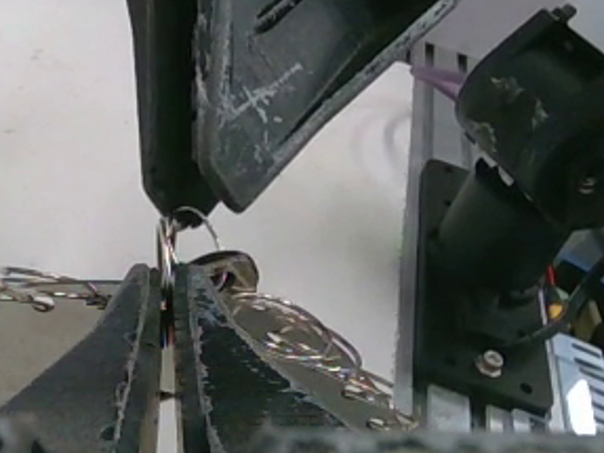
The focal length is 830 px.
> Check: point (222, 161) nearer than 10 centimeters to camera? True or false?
False
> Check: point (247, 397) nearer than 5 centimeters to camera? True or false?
False
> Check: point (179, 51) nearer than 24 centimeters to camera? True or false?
True
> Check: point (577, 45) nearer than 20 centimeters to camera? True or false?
False
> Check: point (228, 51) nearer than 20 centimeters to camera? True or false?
True
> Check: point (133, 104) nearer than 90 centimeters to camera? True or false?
True
